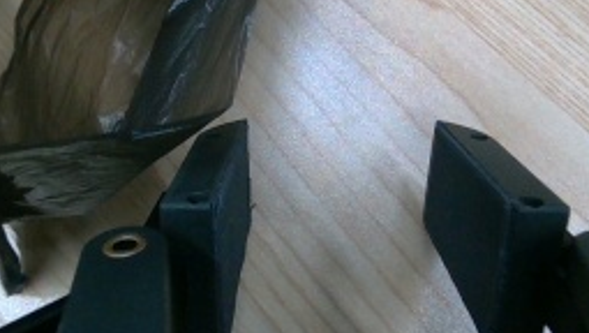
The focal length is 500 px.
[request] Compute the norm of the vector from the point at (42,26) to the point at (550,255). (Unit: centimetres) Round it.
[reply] 10
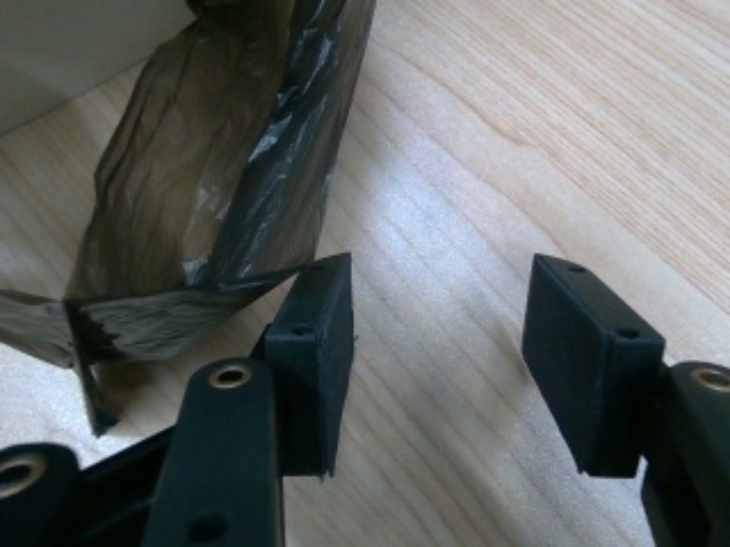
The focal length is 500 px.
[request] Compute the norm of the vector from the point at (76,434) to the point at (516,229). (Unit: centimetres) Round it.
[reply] 11
